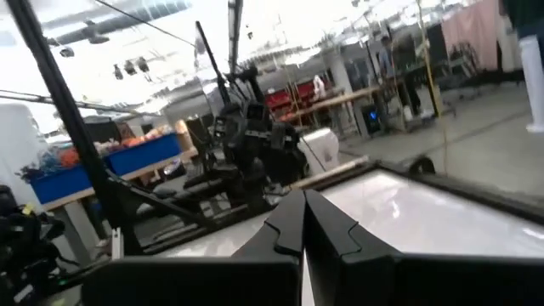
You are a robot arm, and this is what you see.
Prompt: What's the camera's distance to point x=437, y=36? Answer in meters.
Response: 4.84 m

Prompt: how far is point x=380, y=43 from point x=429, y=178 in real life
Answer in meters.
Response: 5.11 m

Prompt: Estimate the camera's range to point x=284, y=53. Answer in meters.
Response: 5.12 m

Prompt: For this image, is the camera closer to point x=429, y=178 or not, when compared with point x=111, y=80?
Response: yes

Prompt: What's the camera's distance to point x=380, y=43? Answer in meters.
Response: 5.03 m

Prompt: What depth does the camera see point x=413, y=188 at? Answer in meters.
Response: 0.64 m

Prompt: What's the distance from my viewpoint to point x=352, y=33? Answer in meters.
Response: 5.11 m

